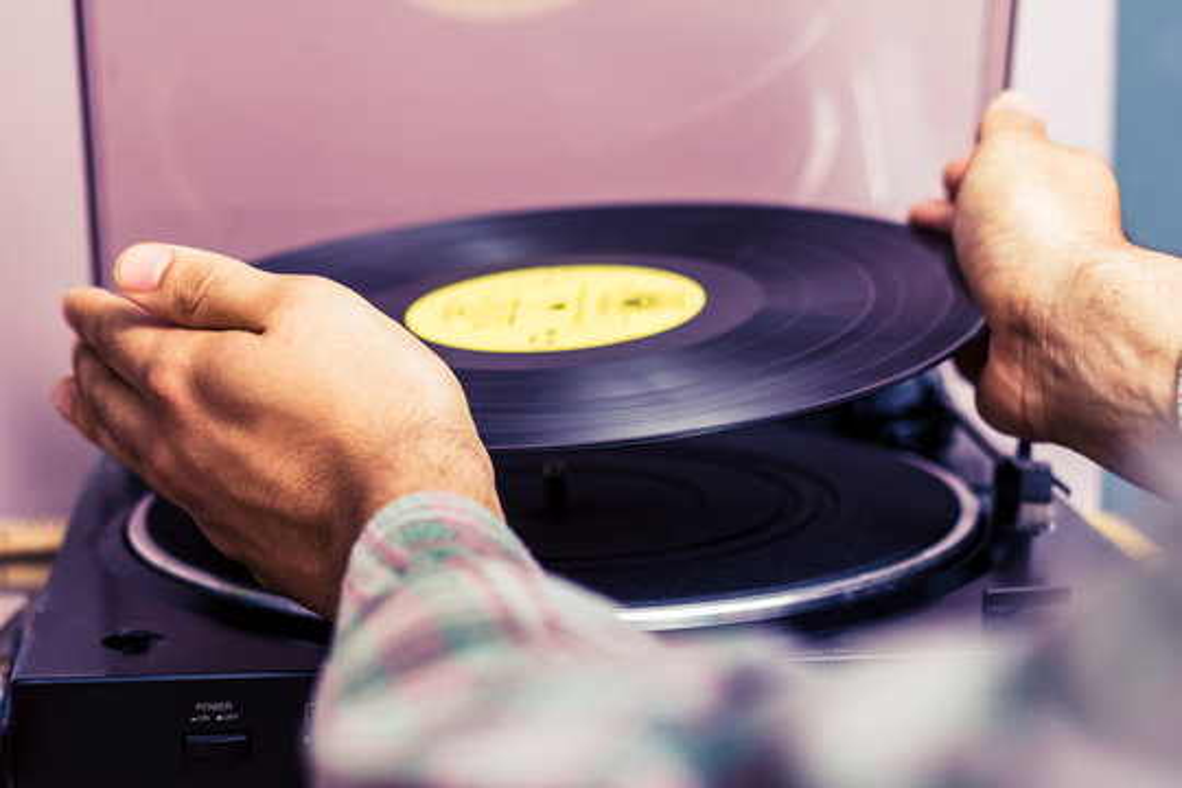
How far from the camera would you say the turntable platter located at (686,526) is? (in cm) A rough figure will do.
66 cm
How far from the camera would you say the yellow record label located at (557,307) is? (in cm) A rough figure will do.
71 cm
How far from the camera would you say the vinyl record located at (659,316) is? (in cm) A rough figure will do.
69 cm
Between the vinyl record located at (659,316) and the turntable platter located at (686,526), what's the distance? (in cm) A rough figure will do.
8 cm
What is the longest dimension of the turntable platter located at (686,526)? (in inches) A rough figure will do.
11 in
